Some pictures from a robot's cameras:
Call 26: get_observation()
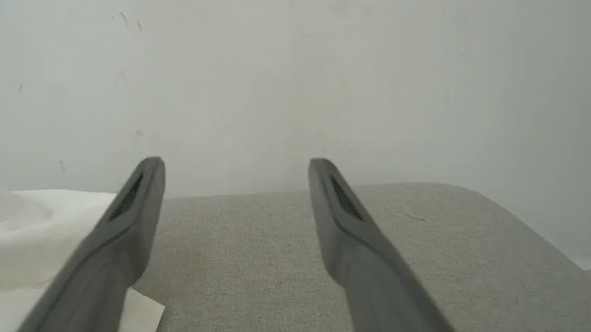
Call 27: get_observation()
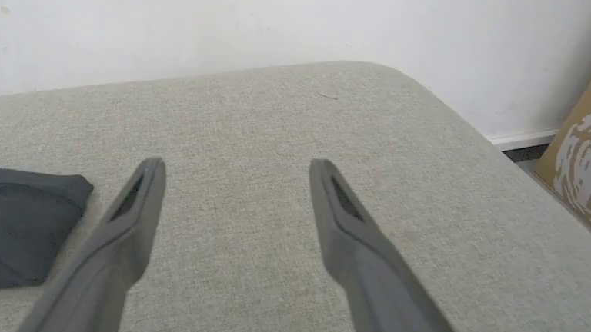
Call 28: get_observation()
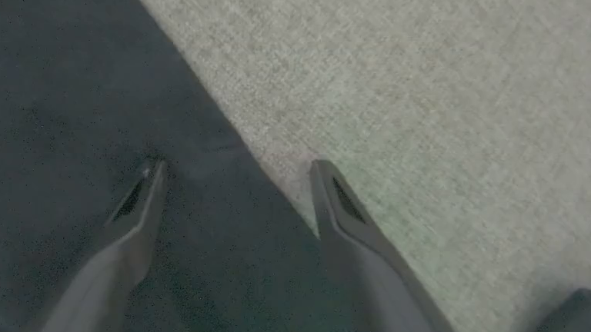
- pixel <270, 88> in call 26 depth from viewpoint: 52 cm.
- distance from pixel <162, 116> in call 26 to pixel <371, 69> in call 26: 30 cm.
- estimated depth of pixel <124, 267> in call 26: 8 cm.
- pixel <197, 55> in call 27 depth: 48 cm.
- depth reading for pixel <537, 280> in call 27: 24 cm.
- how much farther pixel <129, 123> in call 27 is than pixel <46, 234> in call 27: 11 cm.
